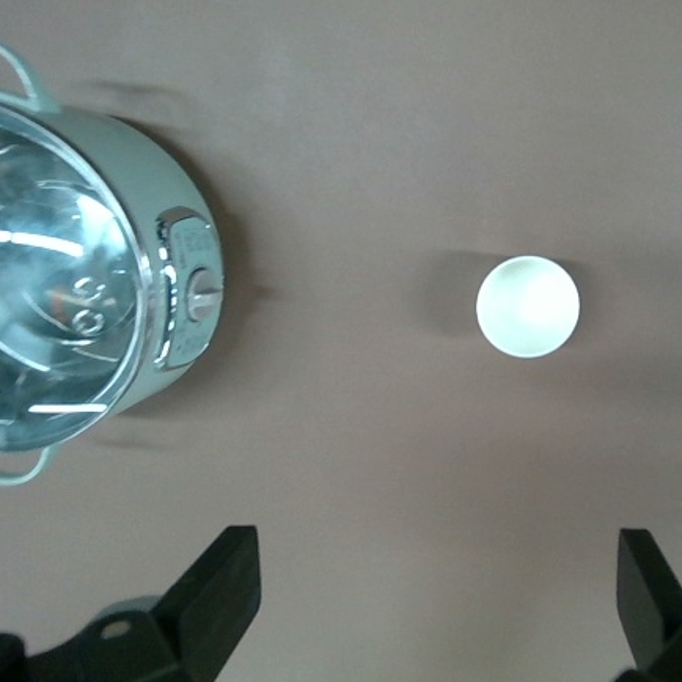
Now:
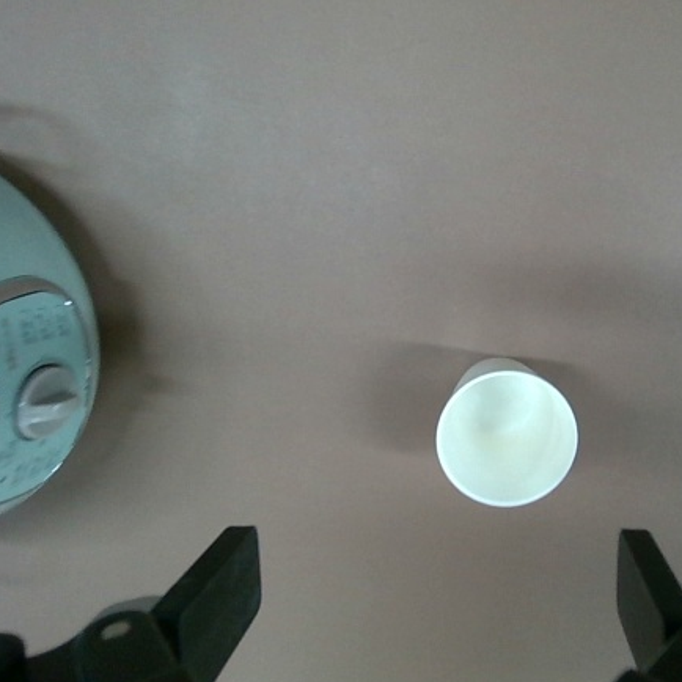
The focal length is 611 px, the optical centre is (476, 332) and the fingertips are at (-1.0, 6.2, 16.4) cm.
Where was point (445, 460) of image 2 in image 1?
[482, 324]
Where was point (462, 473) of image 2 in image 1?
[494, 333]
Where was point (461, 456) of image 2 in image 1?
[493, 322]
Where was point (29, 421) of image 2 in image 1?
[194, 306]
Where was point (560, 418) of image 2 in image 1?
[566, 291]
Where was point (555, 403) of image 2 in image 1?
[563, 280]
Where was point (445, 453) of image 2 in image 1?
[482, 319]
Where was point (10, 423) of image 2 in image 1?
[184, 306]
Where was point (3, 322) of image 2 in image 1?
[176, 236]
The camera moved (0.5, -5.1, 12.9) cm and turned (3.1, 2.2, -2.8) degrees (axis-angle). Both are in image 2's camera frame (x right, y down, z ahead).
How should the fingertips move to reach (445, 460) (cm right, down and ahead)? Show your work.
In image 1: (482, 324)
Lens distortion: small
Corrected for the turn = (482, 324) rotated by (-3.1, -2.2, 2.8) degrees = (458, 357)
Disparity in y = 357 - 460 = -103 px
Pixels from centre = 357 - 332 = 25 px
Depth = (focal length * move down - pixels from centre * move ahead) / disparity = (611 * (-5.1) - 25 * 12.9) / (-103) = (-3116.1 - 322.5) / (-103) = -3438.6 / (-103) = 33.4 cm
Right of the camera = (x - centre x) * depth / focal length = (445 - 476) * 33.4 / 611 = -1.7 cm
Down from the camera = (y - centre y) * depth / focal length = (460 - 332) * 33.4 / 611 = 7.0 cm
From the fingertips = (right, down, depth) - fingertips = (-1.7, 7.0, 33.4) - (-1.0, 6.2, 16.4) = (-0.7, 0.8, 17.0) cm
Would the fingertips close on that exact spot? no
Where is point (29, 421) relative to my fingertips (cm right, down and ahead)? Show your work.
In image 1: (194, 306)
Lens distortion: small
Corrected for the turn = (194, 306) rotated by (-3.1, -2.2, 2.8) degrees = (166, 324)
Disparity in x = 166 - 29 = 137 px
Pixels from centre = 166 - 476 = -310 px
Depth = (focal length * move right - pixels from centre * move ahead) / disparity = (611 * 0.5 - (-310) * 12.9) / 137 = (305.5 - (-3999)) / 137 = 4304.5 / 137 = 31.4 cm
Right of the camera ≈ -23.3 cm
Down from the camera ≈ 4.7 cm
From the fingertips = (right, down, depth) - fingertips = (-23.3, 4.7, 31.4) - (-1.0, 6.2, 16.4) = (-22.3, -1.5, 15.0) cm
Would the fingertips close on that exact spot? no
